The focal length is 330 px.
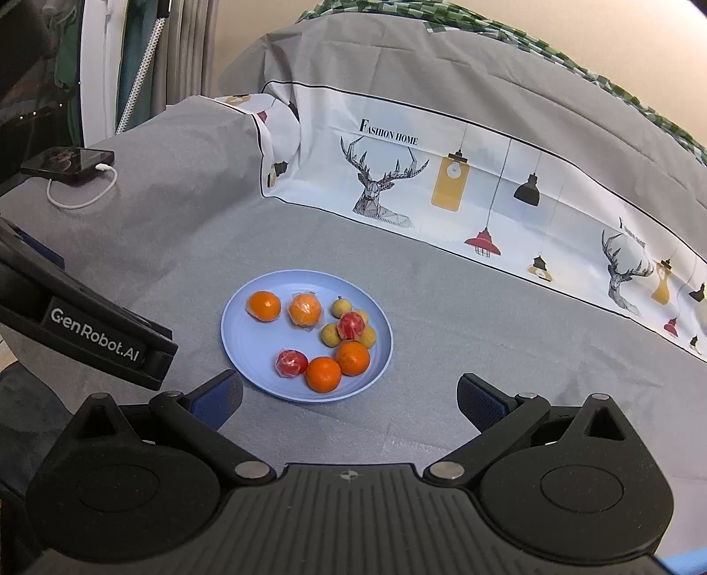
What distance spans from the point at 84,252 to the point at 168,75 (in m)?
0.77

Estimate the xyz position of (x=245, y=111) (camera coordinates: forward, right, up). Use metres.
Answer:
(0.533, -0.198, 0.351)

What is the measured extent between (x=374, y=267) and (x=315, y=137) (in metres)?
0.35

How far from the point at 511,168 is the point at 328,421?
0.60m

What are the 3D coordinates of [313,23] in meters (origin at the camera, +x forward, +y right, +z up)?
(0.576, -0.086, 0.640)

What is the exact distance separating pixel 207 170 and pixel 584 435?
0.52m

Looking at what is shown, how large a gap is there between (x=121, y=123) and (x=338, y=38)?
0.56m

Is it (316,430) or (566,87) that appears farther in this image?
(566,87)

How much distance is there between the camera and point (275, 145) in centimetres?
60.2

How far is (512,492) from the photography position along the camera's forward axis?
1.85 inches

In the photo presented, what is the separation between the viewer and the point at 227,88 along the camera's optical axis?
0.70 meters

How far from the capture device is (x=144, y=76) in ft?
1.83

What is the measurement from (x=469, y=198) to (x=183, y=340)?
601 mm

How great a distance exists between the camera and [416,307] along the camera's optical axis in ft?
1.56

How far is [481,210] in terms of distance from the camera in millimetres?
652

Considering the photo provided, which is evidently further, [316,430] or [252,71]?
[252,71]

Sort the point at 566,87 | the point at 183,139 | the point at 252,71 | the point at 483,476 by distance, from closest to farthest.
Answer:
the point at 483,476, the point at 183,139, the point at 566,87, the point at 252,71

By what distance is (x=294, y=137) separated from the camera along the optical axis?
647 millimetres

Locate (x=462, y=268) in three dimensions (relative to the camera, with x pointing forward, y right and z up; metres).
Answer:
(0.574, 0.203, 0.052)

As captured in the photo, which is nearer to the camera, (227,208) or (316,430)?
(316,430)

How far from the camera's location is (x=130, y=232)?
1.102ft

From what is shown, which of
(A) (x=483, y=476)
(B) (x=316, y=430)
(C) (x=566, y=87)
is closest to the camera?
(A) (x=483, y=476)

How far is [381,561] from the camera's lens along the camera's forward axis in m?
0.04
